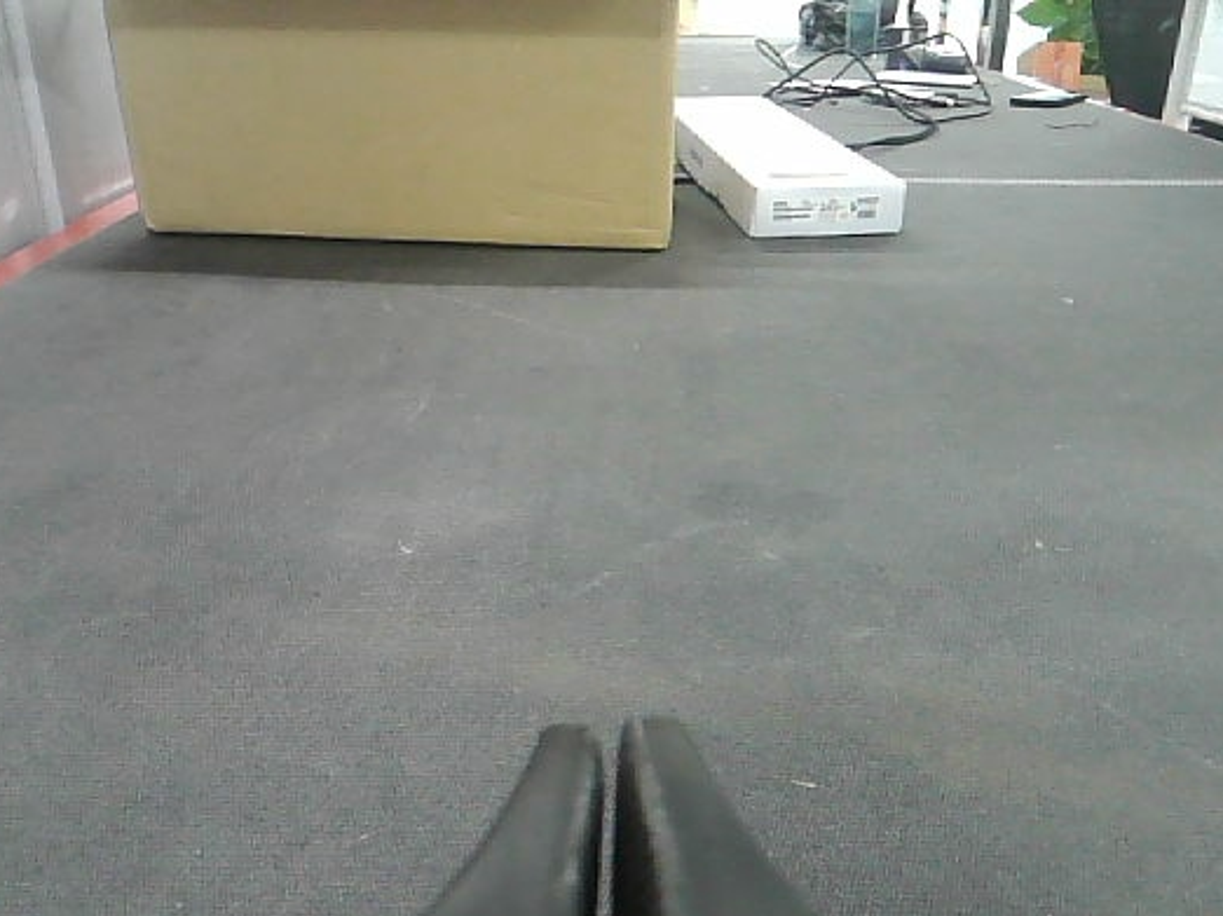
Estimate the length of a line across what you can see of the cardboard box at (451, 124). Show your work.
True span ~ 44.7 cm
Opposite edges: (127, 124), (671, 124)
Span in the image = 671 - 127 = 544 px
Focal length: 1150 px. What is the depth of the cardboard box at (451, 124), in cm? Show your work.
Distance from the camera = focal length * true span / span in the image = 1150 * 44.7 / 544 = 94.5 cm
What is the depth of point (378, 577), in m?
0.484
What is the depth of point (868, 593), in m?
0.475
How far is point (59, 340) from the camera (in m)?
0.759
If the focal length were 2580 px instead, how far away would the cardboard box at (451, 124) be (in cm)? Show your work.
Distance from the camera = focal length * true span / span in the image = 2580 * 44.7 / 544 = 212.0 cm
